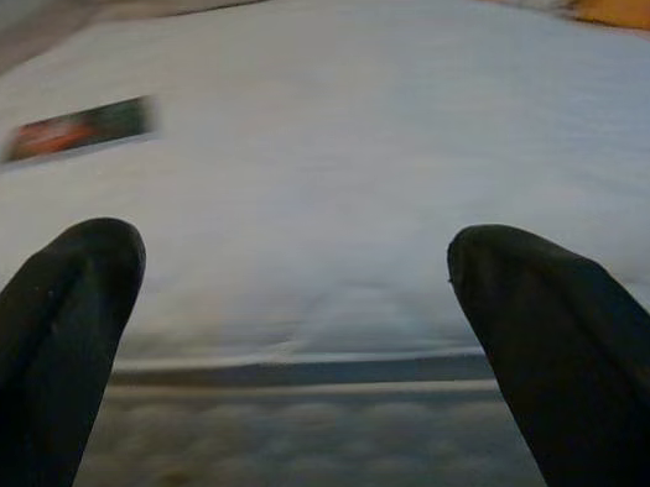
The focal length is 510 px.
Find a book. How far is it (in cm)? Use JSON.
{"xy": [120, 120], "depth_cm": 71.6}
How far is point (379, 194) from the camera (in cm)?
48.2
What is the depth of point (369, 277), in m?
0.41
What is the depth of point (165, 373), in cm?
40.7
